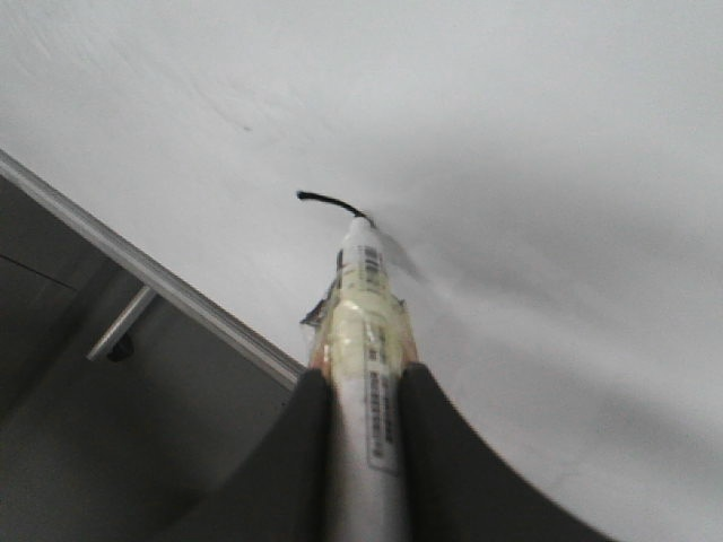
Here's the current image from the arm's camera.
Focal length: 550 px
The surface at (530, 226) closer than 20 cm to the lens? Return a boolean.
True

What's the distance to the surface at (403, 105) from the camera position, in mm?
152 mm.

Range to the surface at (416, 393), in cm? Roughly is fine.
10 cm.

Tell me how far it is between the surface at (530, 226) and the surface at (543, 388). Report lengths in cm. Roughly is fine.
6 cm.

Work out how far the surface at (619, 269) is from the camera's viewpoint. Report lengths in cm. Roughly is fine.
14 cm.

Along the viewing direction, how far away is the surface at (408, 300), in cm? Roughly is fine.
19 cm.

